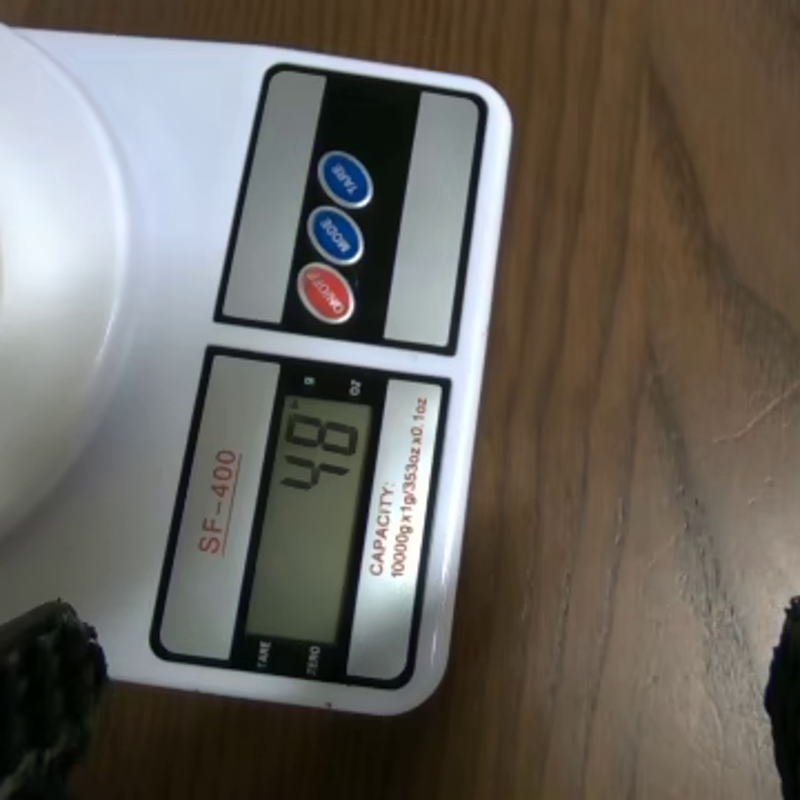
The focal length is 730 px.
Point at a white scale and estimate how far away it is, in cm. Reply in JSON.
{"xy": [192, 474], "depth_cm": 15.8}
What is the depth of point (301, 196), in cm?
17.2
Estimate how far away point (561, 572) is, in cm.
16.9
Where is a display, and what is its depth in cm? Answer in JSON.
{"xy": [318, 456], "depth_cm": 16.0}
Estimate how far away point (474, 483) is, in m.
0.175
